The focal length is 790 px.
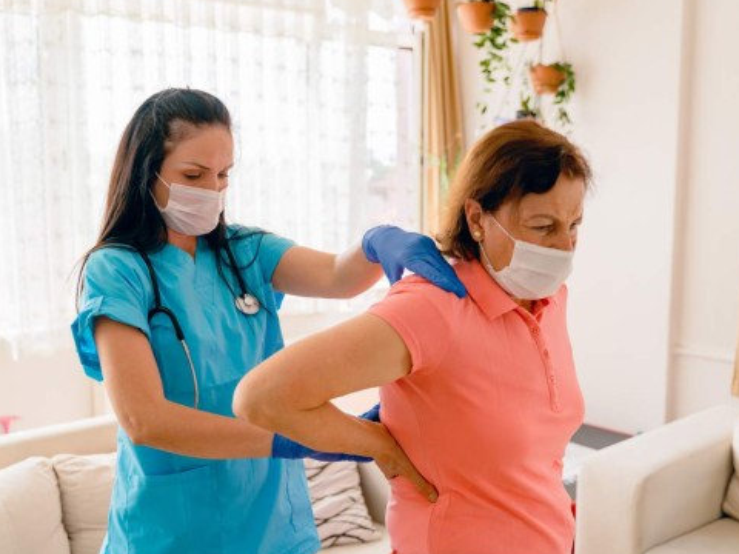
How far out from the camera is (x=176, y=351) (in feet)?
4.02

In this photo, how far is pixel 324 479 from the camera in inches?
97.6

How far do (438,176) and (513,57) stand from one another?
69cm

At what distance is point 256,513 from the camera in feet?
4.23

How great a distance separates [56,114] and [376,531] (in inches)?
71.9

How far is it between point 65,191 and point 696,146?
239 cm

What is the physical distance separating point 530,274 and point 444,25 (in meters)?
3.11

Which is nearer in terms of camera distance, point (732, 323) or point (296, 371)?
point (296, 371)

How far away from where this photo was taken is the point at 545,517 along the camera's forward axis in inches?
44.1

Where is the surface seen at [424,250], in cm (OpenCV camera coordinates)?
(8, -4, 121)

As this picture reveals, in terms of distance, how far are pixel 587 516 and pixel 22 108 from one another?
7.51 ft

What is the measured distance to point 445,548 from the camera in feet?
3.50

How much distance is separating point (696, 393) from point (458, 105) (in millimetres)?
1803

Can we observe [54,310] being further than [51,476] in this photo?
Yes

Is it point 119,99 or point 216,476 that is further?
point 119,99

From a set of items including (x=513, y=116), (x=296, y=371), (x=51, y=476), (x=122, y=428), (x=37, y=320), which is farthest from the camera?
(x=513, y=116)

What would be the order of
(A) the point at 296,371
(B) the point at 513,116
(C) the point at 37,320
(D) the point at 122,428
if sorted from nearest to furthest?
(A) the point at 296,371 → (D) the point at 122,428 → (C) the point at 37,320 → (B) the point at 513,116

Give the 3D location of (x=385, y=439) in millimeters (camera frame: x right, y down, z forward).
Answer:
(22, 223, 1094)

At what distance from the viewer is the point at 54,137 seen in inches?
111

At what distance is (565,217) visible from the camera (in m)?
1.13

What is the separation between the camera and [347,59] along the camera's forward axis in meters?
3.61

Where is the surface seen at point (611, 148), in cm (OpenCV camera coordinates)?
(101, -54, 331)

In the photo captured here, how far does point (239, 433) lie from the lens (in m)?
1.13
